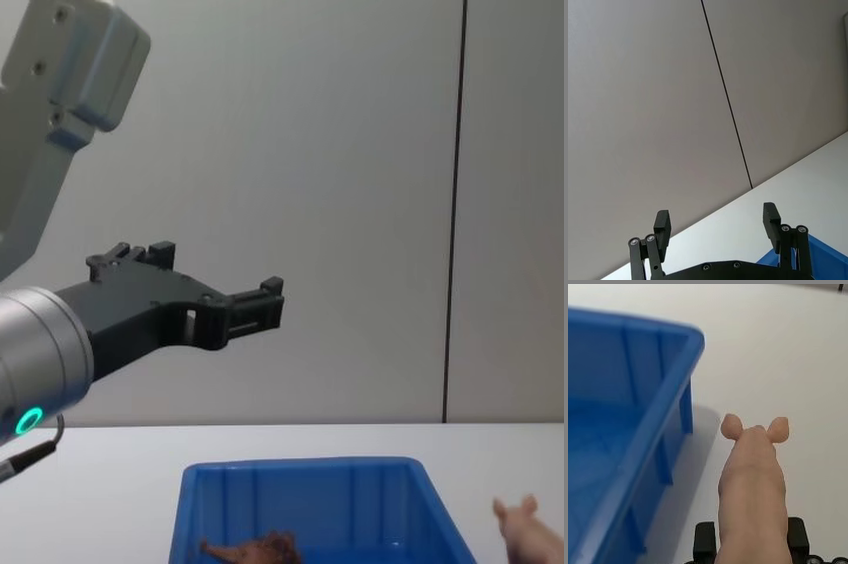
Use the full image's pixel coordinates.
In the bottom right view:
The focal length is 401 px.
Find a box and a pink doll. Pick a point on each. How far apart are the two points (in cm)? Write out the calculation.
Box: at (669, 407), depth ≈ 19.7 cm
Pink doll: at (752, 512), depth ≈ 15.0 cm
Offset in the image plane ≈ 5.8 cm
Depth offset = 19.7 - 15.0 = 4.7 cm
Total distance = √(offset in the image plane² + depth offset²) = √(5.8² + 4.7²) = 7.5 cm
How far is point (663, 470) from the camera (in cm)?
23.1
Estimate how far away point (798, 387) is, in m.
0.324
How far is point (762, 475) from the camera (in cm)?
16.0
